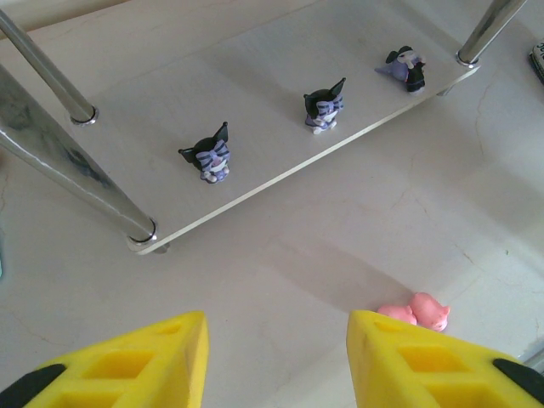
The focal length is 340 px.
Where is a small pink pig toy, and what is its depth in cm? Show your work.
Location: (431, 314)
Edges: (410, 302), (446, 320)
Apparent size = sqrt((446 - 410)**2 + (320 - 302)**2) = 40 px
True size ~ 4.2 cm
Distance from the camera = focal length * true size / apparent size = 340 * 4.2 / 40 = 35.7 cm
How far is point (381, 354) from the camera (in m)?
0.07
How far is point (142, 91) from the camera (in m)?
0.40
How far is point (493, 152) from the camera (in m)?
0.47
